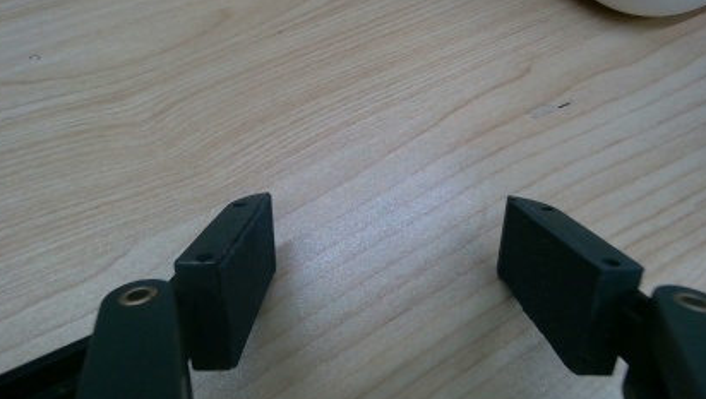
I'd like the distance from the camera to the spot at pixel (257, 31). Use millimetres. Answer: 157 mm
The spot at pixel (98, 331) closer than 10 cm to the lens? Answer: yes
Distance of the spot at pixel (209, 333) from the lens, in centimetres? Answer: 6.8 cm
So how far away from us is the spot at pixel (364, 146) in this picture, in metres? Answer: 0.129 m
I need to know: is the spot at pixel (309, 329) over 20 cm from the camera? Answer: no
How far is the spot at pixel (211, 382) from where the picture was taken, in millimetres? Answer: 92 mm
